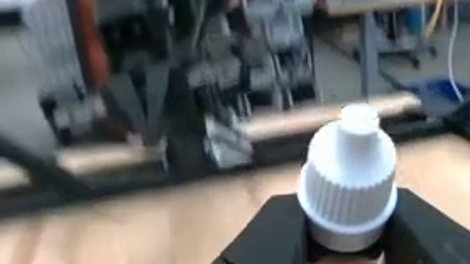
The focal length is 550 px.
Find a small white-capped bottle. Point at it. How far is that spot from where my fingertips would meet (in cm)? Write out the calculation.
Where the fingertips would meet: at (343, 209), depth ≈ 10.9 cm
Small white-capped bottle: at (350, 190), depth ≈ 8.7 cm
Forward = object depth − fingertip depth = 8.7 − 10.9 = -2.2 cm
Right of the fingertips ≈ -0.1 cm
Down from the fingertips ≈ -0.7 cm
Total distance = √(forward² + right² + down²) = √((-2.2)² + (-0.1)² + (-0.7)²) = 2.3 cm
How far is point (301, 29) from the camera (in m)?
2.254
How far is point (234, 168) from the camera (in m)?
0.689
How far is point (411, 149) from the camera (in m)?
0.722
